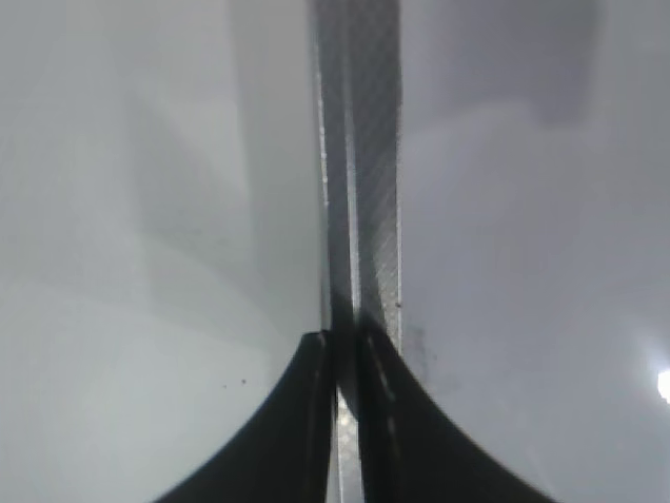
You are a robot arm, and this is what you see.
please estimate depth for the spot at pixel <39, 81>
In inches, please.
4.2 inches

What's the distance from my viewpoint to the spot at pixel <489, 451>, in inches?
5.3 inches

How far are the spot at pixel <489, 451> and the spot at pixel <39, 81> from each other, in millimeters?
134 millimeters

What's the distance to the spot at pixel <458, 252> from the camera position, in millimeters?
113 millimeters

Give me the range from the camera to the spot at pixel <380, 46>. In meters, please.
0.099 meters

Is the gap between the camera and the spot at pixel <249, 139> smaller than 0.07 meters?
No

